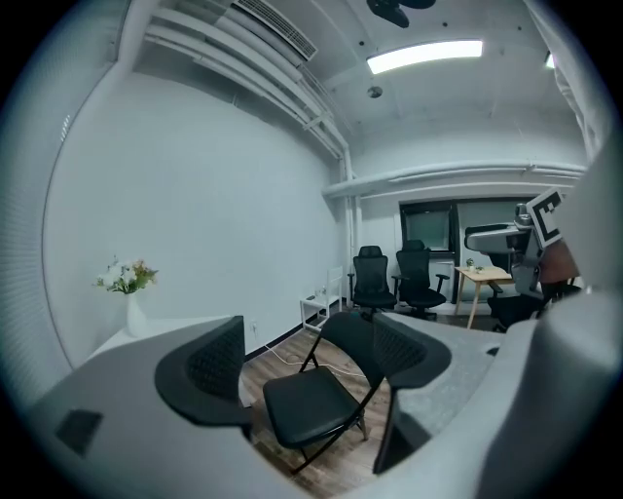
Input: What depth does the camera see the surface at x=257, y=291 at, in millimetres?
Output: Roughly 1379 mm.
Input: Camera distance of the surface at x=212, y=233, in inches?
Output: Roughly 41.9 in.
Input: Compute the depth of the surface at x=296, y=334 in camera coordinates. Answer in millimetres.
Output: Roughly 1718 mm.
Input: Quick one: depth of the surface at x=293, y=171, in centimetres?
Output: Roughly 188.1 cm.
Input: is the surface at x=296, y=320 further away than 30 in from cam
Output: Yes.
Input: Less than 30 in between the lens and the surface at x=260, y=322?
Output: No.
